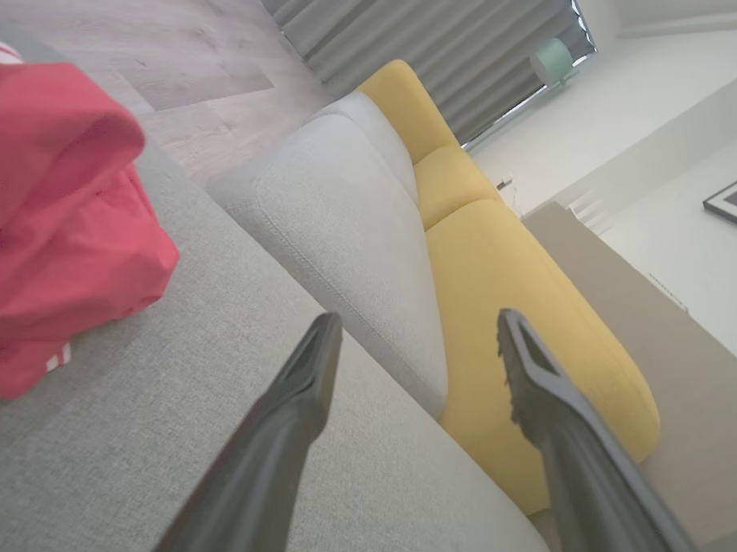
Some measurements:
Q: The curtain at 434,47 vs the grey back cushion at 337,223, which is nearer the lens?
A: grey back cushion
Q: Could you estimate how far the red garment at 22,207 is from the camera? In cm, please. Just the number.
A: 14.7
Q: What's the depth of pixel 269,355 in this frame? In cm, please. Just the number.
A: 33.4
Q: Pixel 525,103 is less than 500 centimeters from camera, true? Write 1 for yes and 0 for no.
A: 1
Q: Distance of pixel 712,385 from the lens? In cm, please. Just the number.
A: 76.2
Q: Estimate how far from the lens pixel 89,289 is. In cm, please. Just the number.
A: 17.5
